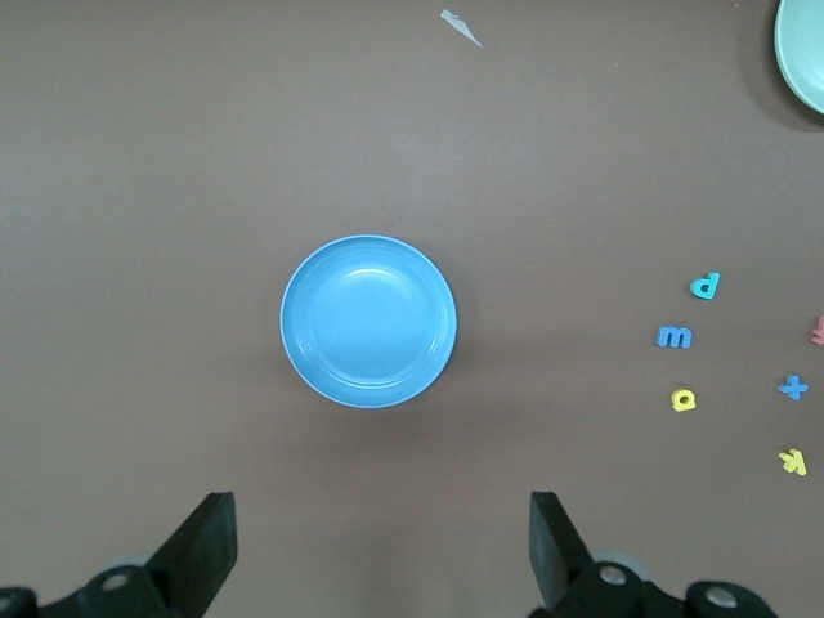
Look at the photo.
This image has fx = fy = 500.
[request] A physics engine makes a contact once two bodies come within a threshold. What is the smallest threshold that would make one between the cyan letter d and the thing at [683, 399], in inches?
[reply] 4 in
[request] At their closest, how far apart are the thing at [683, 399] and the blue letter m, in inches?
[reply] 2 in
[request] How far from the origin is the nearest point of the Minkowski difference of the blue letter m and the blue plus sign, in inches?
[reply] 5 in
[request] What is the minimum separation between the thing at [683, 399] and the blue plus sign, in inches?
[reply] 4 in
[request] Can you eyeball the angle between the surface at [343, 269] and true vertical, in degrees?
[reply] 80°
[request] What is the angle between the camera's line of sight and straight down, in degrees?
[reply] 8°
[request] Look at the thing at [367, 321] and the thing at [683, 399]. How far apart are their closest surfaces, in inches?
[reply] 11 in
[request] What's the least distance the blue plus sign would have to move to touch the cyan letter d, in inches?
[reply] 6 in
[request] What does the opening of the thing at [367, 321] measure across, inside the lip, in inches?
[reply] 7 in
